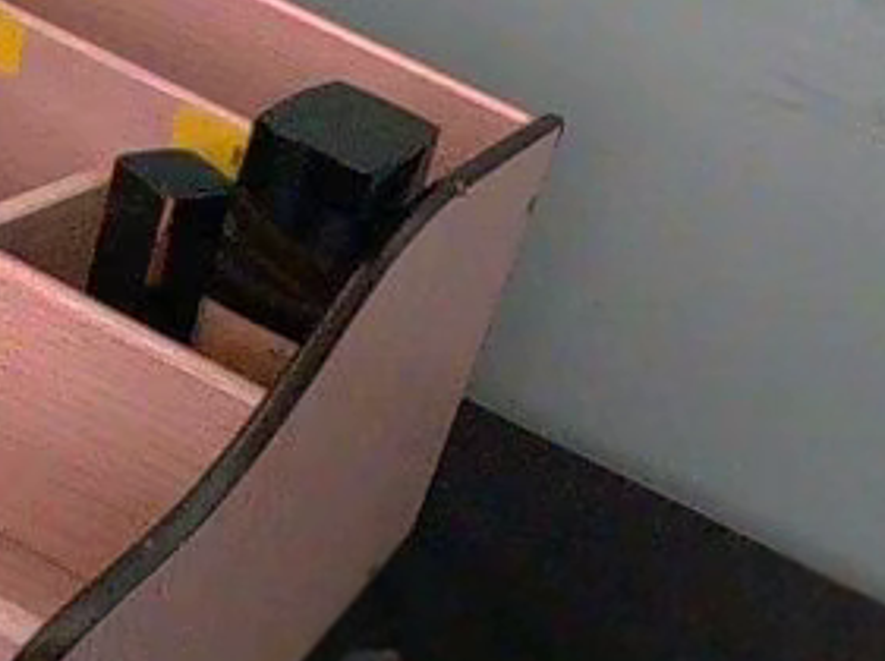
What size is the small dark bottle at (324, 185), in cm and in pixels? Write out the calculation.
Physical size ≈ 5.0 cm
Edges: (256, 322), (368, 97)
Size in pixels = √((368 - 256)² + (322 - 97)²) = 251 px
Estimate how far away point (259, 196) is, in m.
0.231
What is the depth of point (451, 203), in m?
0.253
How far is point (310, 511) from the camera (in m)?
0.256
